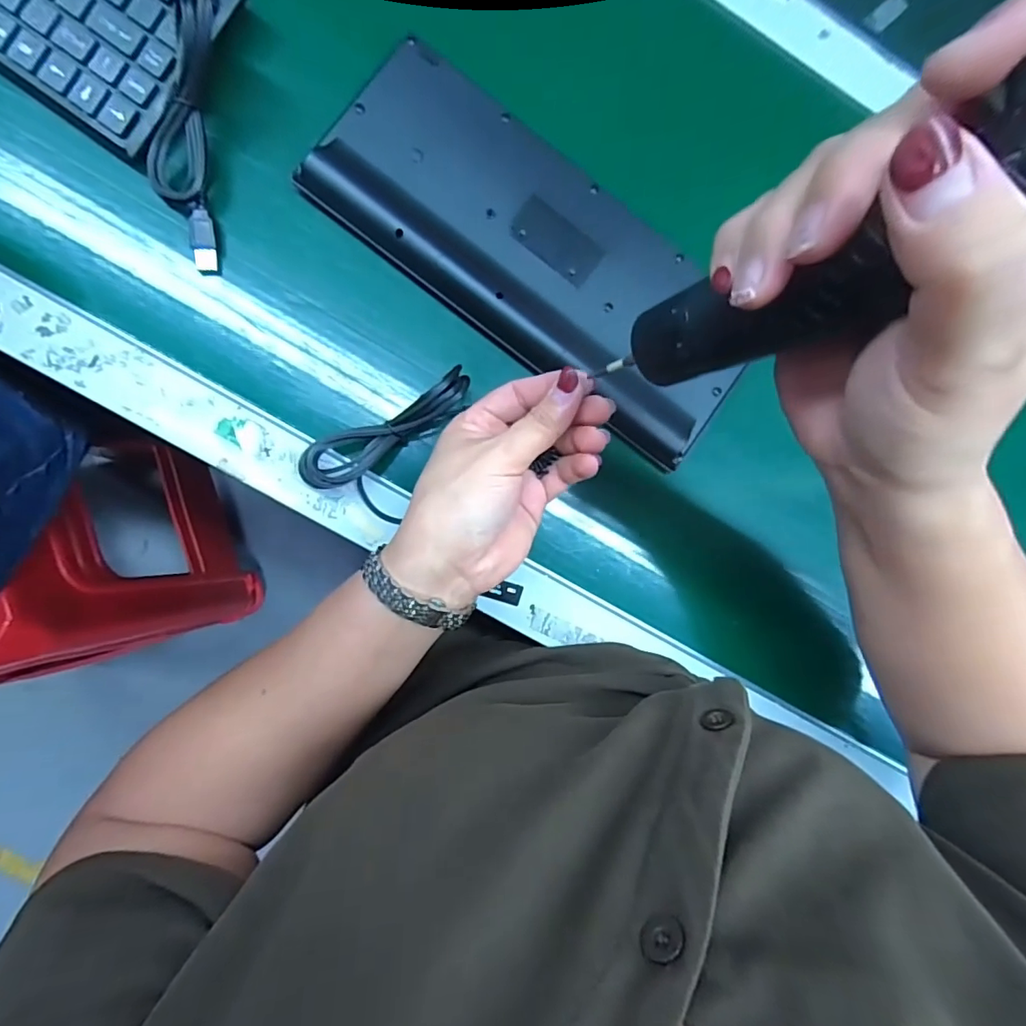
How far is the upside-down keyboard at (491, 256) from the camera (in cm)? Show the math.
Edges: (348, 108), (725, 399)
Real span ≈ 30.2 cm
Apparent span = √((725 − 348)² + (399 − 108)²) = 476 px
Focal length ≈ 520 px
Distance = focal length × real span / apparent span = 520 × 30.2 / 476 = 33.0 cm
